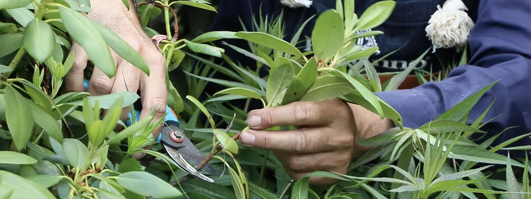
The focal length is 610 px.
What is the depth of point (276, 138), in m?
0.689
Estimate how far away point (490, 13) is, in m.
0.999
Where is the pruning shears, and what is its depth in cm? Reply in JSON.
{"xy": [177, 144], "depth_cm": 68.9}
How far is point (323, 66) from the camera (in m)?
0.691
